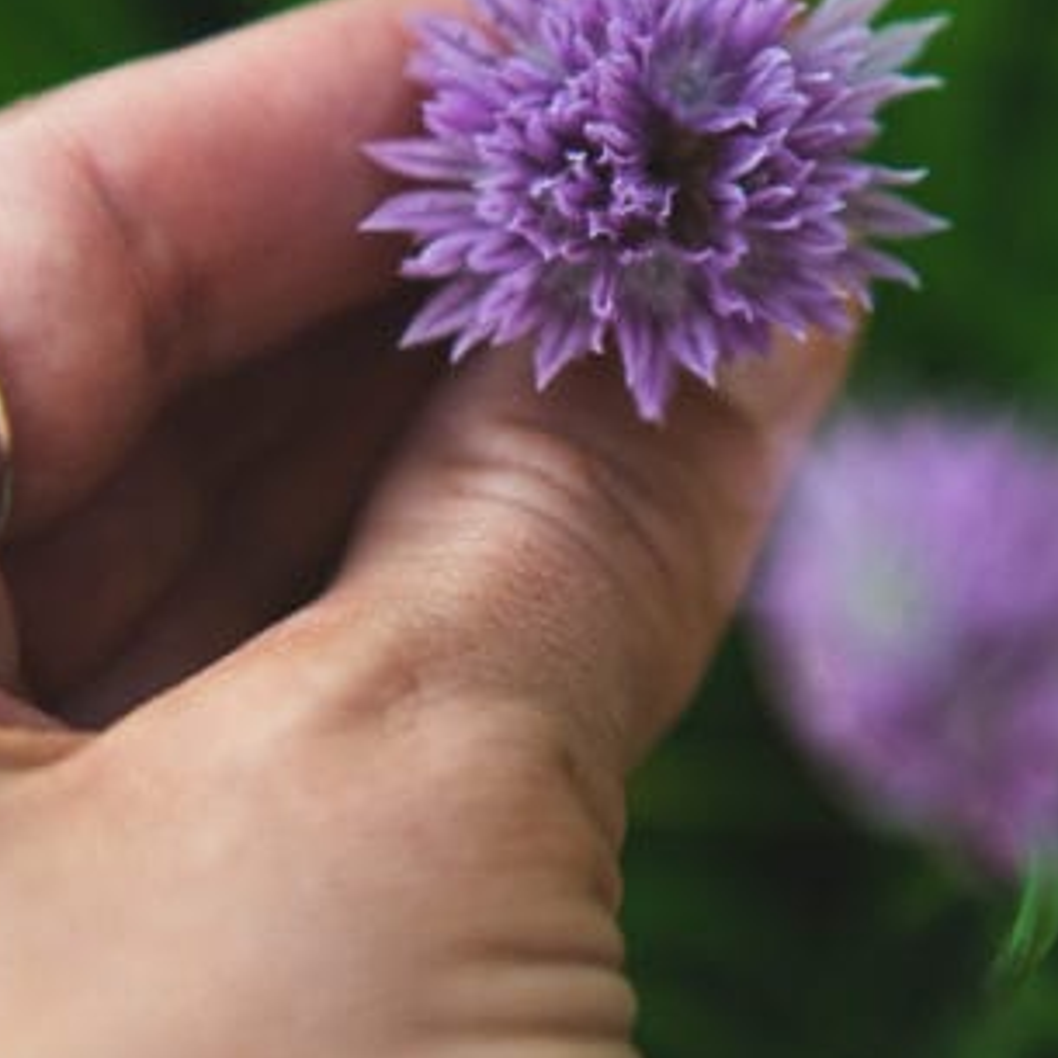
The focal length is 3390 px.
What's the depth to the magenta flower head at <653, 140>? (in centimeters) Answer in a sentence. The distance from the camera to the magenta flower head at <653, 140> is 19 centimeters.
